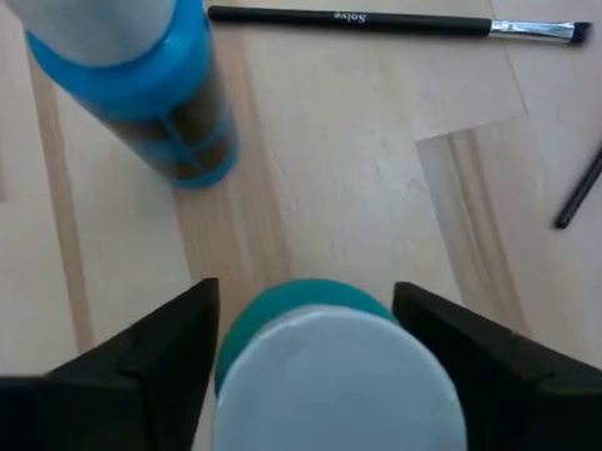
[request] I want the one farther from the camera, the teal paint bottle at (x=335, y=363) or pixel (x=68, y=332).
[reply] pixel (x=68, y=332)
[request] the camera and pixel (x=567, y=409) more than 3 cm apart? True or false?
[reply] true
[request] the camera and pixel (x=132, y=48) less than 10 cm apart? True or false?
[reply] true
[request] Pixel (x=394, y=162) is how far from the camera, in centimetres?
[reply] 15 cm
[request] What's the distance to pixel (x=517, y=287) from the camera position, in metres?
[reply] 0.15 m
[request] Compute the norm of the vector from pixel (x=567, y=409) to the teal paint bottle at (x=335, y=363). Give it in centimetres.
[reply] 3 cm
